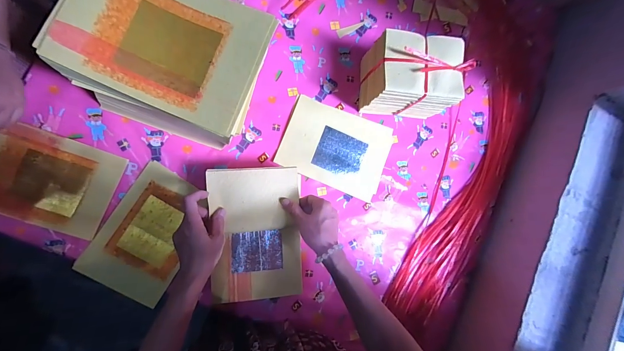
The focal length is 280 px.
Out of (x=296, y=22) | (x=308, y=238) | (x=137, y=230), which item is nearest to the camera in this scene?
(x=308, y=238)

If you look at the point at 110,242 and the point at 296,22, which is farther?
the point at 296,22

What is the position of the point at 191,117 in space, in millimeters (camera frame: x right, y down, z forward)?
(-151, -73, 350)

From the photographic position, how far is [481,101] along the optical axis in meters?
0.692

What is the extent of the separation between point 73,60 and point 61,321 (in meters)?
1.318

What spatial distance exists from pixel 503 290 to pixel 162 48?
28.75 inches

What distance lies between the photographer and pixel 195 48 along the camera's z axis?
1.157ft

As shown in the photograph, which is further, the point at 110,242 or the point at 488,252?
the point at 488,252

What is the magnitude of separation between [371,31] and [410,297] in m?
0.601

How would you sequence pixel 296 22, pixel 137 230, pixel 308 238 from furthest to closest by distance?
pixel 296 22
pixel 137 230
pixel 308 238

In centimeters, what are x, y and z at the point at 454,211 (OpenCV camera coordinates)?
(32.4, 8.1, 64.5)

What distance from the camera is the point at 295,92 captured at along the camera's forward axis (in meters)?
0.601

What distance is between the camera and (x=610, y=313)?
1.661 feet

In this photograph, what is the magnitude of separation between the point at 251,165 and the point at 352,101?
0.264 metres

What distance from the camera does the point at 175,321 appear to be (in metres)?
0.374

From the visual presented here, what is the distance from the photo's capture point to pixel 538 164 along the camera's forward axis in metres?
0.640

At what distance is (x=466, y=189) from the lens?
2.180 ft

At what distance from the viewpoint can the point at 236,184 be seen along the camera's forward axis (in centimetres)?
50.0

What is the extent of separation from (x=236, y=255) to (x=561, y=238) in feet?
2.042

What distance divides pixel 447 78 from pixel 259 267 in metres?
0.490

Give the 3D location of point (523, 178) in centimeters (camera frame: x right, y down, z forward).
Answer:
(49.0, 0.6, 66.0)

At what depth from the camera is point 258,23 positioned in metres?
0.354
